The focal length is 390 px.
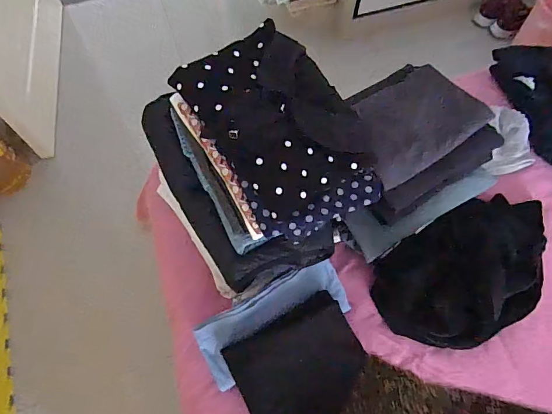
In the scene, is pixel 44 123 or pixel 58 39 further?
pixel 58 39

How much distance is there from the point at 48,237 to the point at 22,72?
0.551m

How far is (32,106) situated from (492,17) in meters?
1.844

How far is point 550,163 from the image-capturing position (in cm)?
85.4

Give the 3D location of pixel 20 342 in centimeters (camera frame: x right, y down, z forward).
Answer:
(-76.3, 40.5, 116.1)

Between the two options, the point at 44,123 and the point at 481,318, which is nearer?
the point at 481,318

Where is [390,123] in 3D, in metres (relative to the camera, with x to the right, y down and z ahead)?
(0.200, -0.146, 0.679)

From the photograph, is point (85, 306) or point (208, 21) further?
point (208, 21)

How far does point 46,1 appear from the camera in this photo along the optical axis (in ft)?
5.372

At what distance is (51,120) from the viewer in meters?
1.443

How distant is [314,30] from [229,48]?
1.214 metres

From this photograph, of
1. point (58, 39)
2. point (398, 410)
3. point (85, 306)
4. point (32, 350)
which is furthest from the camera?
point (58, 39)

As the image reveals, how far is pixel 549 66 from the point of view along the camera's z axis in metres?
0.886

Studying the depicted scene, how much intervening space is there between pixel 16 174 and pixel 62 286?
0.427 m

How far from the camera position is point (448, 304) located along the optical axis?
600mm

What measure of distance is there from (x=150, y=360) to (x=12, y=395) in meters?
0.404

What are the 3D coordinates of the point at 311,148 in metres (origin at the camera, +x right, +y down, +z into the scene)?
(0.047, -0.078, 0.514)

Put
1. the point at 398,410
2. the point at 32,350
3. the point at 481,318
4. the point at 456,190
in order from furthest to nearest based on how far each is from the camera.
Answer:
the point at 32,350
the point at 456,190
the point at 481,318
the point at 398,410

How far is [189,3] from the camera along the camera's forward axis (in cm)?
165.6

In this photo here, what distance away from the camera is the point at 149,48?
1.720 metres

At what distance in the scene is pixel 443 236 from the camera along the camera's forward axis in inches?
28.03

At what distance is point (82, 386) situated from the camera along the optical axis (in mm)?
1225

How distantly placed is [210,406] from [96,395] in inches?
33.25
